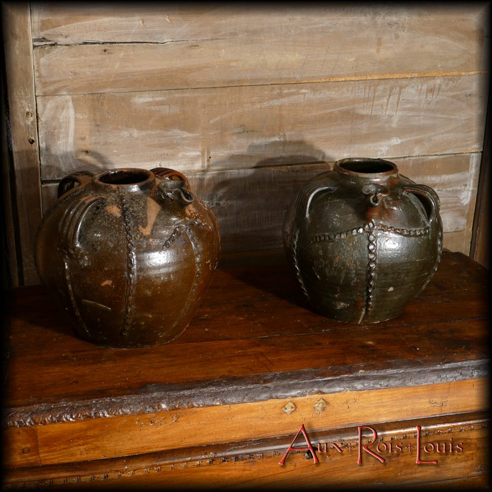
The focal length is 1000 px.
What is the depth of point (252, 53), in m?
2.050
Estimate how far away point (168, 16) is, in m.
1.992
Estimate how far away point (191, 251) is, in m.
1.800
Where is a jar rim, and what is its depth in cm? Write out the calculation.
Position in the image: (365, 167)
Opposite edges: (333, 165), (397, 169)
Apparent size = sqrt((397 - 333)^2 + (169 - 165)^2) = 64 px
Real size: about 12.7 cm
Distance from the camera = focal length * real size / apparent size = 1000 * 12.7 / 64 = 198.4 cm
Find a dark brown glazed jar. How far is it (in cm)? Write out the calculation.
Position in the image: (127, 255)
Opposite edges: (106, 171), (152, 345)
Apparent size = sqrt((152 - 106)^2 + (345 - 171)^2) = 180 px
Real size: about 32.2 cm
Distance from the camera = focal length * real size / apparent size = 1000 * 32.2 / 180 = 178.9 cm
